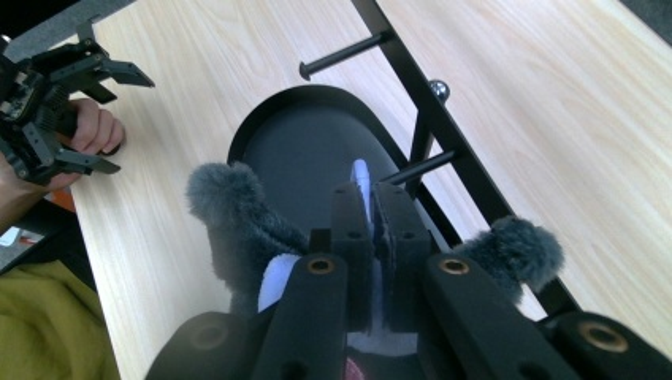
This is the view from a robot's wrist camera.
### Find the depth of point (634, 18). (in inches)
Maybe 13.1 in.

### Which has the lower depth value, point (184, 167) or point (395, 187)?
Point (395, 187) is closer to the camera.

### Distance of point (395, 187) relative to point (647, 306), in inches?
roughly 11.5 in

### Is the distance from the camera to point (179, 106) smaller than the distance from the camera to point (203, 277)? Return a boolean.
False

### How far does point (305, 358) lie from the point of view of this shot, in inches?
1.9 in from the camera.

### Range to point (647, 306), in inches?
Looks like 10.6 in.

